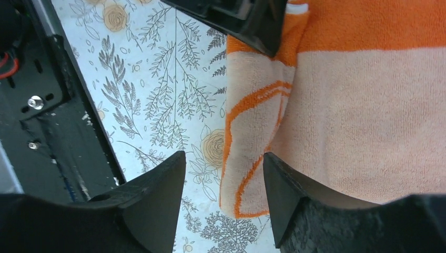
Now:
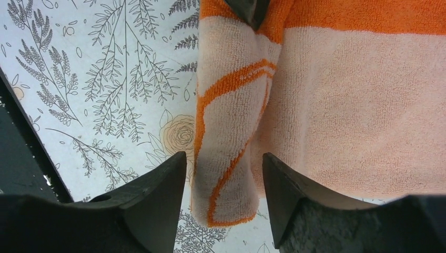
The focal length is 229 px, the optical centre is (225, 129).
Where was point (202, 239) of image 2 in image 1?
[236, 239]
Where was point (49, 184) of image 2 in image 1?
[117, 184]
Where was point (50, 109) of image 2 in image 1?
[121, 126]
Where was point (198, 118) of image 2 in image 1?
[226, 131]
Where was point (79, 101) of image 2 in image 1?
[141, 120]
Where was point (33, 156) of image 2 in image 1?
[108, 162]
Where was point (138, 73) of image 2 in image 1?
[184, 96]
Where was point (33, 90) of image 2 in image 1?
[111, 112]
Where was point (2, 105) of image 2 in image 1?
[91, 124]
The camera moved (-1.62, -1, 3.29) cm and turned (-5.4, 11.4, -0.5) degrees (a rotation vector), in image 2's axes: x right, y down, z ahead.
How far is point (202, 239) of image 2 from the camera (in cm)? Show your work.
Same point in image 1: (236, 239)
Lens distortion: small
With the camera's turn undone = (236, 239) rotated by (5.4, -11.4, 0.5) degrees = (190, 214)
Shift in y = 214 - 239 = -25 px
Pixels from centre = 214 - 129 = 85 px
Depth = (focal length * move down - pixels from centre * move ahead) / shift = (229 * (-1) - 85 * 3.29) / (-25) = (-229 - 279.65) / (-25) = -508.65 / (-25) = 20.3 cm
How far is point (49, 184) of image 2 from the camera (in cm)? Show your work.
Same point in image 1: (117, 184)
Lens distortion: small
With the camera's turn undone = (117, 184) rotated by (5.4, -11.4, 0.5) degrees = (57, 166)
Shift in y = 166 - 184 = -18 px
Pixels from centre = 166 - 129 = 37 px
Depth = (focal length * move down - pixels from centre * move ahead) / shift = (229 * (-1) - 37 * 3.29) / (-18) = (-229 - 121.73) / (-18) = -350.73 / (-18) = 19.5 cm
